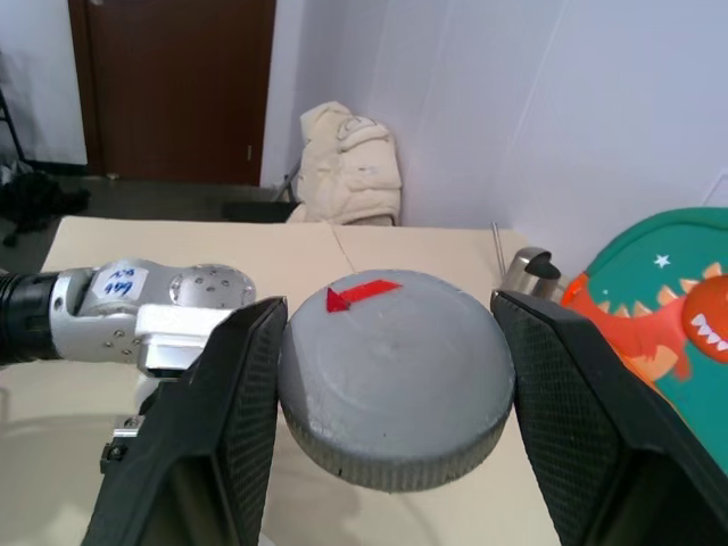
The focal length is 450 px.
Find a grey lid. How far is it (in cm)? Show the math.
Pixel: (398, 381)
Edge pixels: (280, 381), (513, 381)
Span in the image = 513 - 280 = 233 px
Real span: about 4.5 cm
Depth = focal length * real span / span in the image = 450 * 4.5 / 233 = 8.7 cm
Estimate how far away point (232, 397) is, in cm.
6.5
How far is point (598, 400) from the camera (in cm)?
6.1
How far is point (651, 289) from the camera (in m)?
0.476
